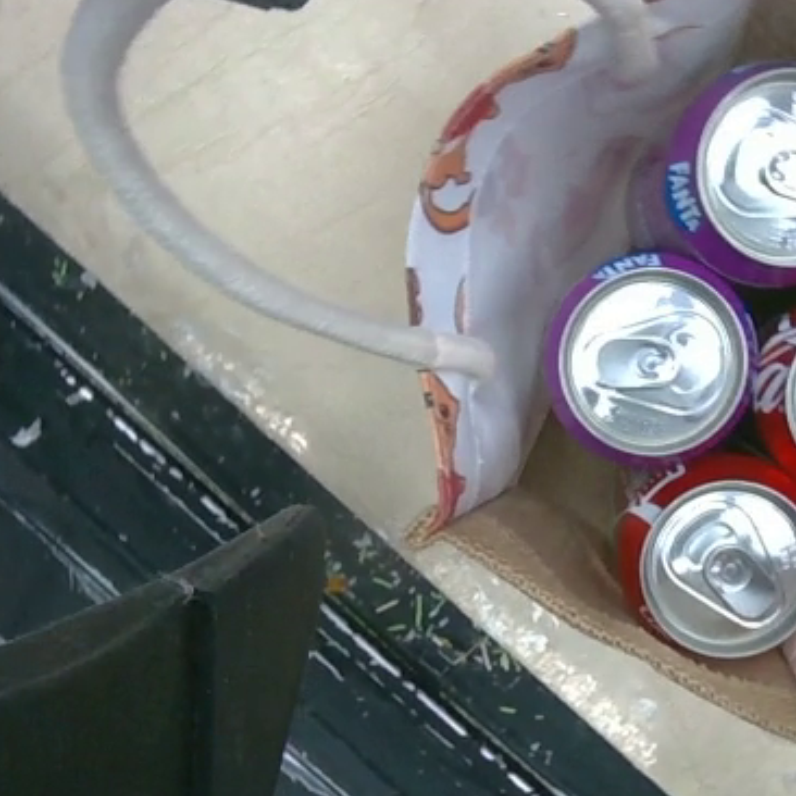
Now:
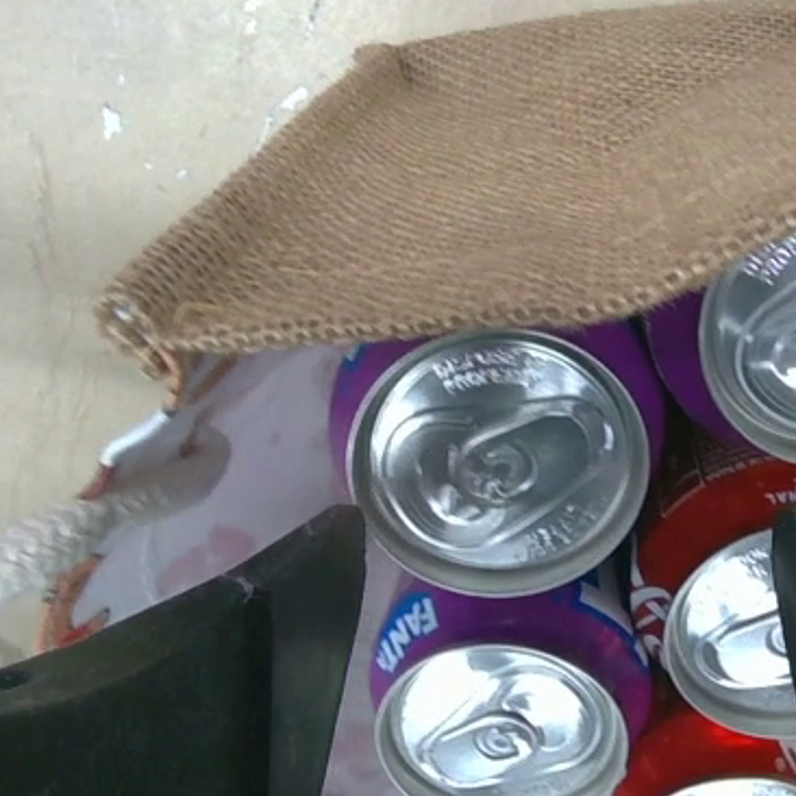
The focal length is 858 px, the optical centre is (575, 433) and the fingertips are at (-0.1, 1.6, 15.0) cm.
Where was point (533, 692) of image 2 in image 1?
[695, 337]
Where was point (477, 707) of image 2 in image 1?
[656, 326]
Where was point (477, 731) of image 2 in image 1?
[645, 344]
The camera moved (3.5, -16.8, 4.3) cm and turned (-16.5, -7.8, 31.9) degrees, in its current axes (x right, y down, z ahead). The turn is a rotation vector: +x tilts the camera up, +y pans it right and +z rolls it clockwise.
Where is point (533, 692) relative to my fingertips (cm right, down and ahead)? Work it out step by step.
In image 1: (695, 337)
Lens distortion: small
Without the rotation = (695, 337) rotated by (16.5, 7.8, -31.9) degrees = (677, -13)
Parallax in y = -13 - 692 = -705 px
Pixels from centre = -13 - 433 = -446 px
Depth = (focal length * move down - pixels from centre * move ahead) / parallax = (858 * (-16.8) - (-446) * 4.3) / (-705) = (-14414.4 - (-1917.8)) / (-705) = -12496.6 / (-705) = 17.7 cm
Right of the camera = (x - centre x) * depth / focal length = (533 - 575) * 17.7 / 858 = -0.9 cm
Down from the camera = (y - centre y) * depth / focal length = (692 - 433) * 17.7 / 858 = 5.3 cm
Offset = (right, down, depth) - fingertips = (-0.9, 5.3, 17.7) - (-0.1, 1.6, 15.0) = (-0.8, 3.7, 2.7) cm
Is that point where the fingertips would close? no
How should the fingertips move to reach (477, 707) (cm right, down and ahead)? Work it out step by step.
In image 1: (656, 326)
Lens distortion: small
Without the rotation = (656, 326) rotated by (16.5, 7.8, -31.9) degrees = (634, 2)
Parallax in y = 2 - 707 = -705 px
Pixels from centre = 2 - 433 = -431 px
Depth = (focal length * move down - pixels from centre * move ahead) / parallax = (858 * (-16.8) - (-431) * 4.3) / (-705) = (-14414.4 - (-1853.3)) / (-705) = -12561.1 / (-705) = 17.8 cm
Right of the camera = (x - centre x) * depth / focal length = (477 - 575) * 17.8 / 858 = -2.0 cm
Down from the camera = (y - centre y) * depth / focal length = (707 - 433) * 17.8 / 858 = 5.7 cm
Offset = (right, down, depth) - fingertips = (-2.0, 5.7, 17.8) - (-0.1, 1.6, 15.0) = (-1.9, 4.1, 2.8) cm
Is that point where the fingertips would close? no
